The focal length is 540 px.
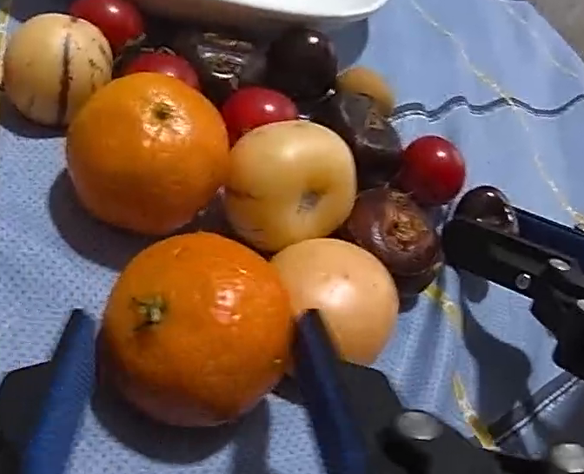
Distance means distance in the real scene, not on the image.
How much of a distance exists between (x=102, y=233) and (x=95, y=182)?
2.4cm

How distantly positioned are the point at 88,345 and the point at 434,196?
0.155 metres

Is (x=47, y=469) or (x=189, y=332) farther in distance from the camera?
(x=189, y=332)

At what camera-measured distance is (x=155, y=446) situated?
0.122m

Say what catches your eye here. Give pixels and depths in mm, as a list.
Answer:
- orange (197, 329): 108 mm

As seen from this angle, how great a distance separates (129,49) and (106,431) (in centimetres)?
14.0

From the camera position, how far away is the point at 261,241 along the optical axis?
0.525 ft

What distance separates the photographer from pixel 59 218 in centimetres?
14.8

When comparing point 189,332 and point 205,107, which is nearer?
point 189,332

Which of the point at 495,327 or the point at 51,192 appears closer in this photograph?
the point at 51,192

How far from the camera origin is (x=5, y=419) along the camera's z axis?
7.7cm

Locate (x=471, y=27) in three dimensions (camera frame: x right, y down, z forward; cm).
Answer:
(15.4, -16.7, 40.1)

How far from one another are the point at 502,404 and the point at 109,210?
148 millimetres

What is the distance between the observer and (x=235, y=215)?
159 mm

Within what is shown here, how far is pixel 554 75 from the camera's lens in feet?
1.376

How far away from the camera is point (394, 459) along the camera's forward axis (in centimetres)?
7.9

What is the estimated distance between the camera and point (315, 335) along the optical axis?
0.375 feet

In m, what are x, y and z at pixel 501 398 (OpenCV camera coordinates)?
(0.078, 0.059, 0.178)
